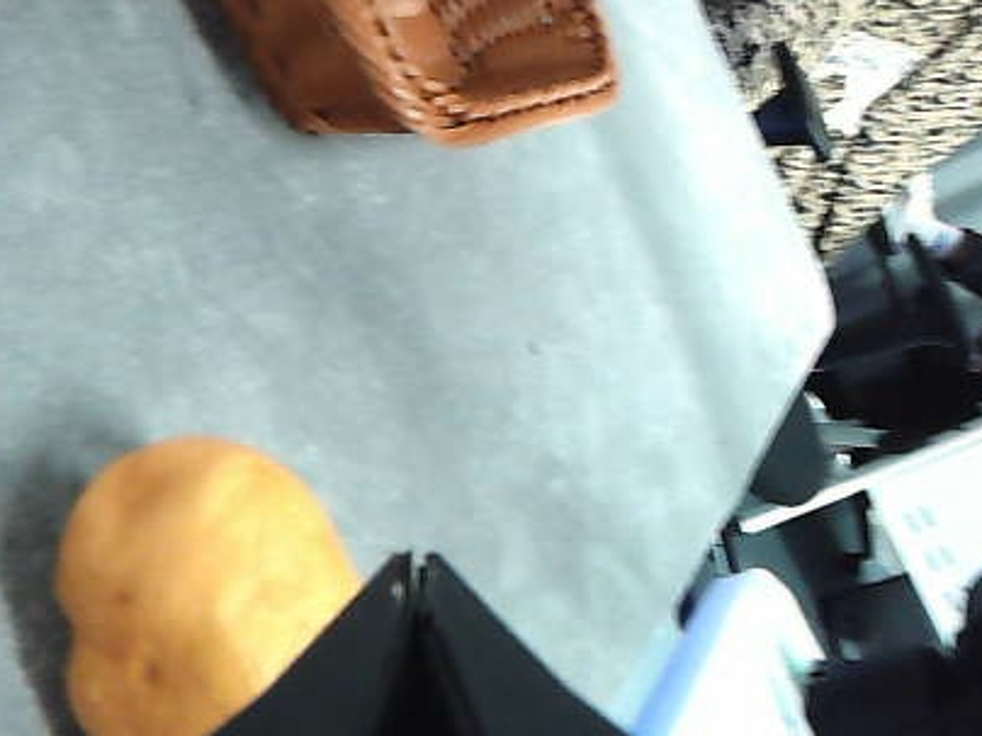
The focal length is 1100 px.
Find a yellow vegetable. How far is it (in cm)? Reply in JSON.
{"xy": [205, 572], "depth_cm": 20.9}
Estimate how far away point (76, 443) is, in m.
0.26
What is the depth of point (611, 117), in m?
0.61
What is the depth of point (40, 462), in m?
0.25
